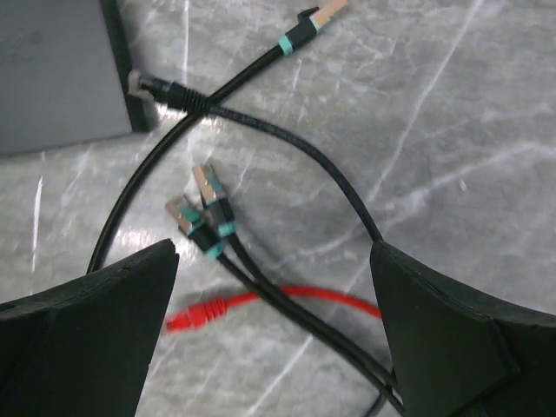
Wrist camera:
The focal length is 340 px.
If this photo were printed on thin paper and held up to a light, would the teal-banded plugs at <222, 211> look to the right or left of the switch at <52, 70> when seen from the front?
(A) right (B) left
A
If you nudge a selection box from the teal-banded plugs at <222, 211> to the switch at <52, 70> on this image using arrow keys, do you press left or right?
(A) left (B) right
A
